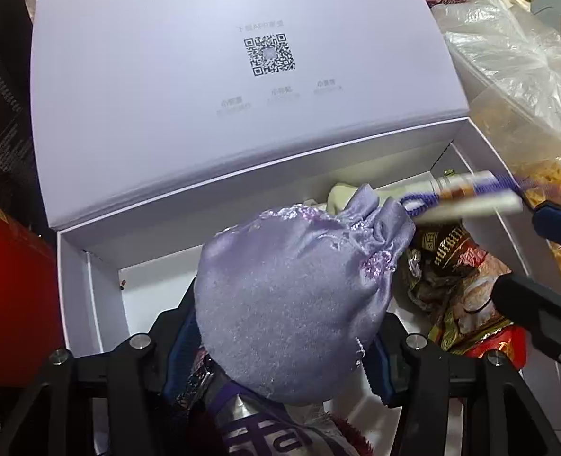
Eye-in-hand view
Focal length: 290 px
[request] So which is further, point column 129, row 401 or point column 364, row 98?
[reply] That's point column 364, row 98.
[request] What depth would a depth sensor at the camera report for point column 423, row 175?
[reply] Somewhere near 0.177 metres.
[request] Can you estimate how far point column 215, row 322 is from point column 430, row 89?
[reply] My estimate is 0.145 metres.
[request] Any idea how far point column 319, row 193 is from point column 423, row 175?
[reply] I'd say 0.083 metres.
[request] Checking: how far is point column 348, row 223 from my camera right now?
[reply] Roughly 0.086 metres.
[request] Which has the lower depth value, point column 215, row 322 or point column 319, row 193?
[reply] The closer one is point column 215, row 322.
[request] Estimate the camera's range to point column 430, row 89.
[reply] Estimated at 0.124 metres.
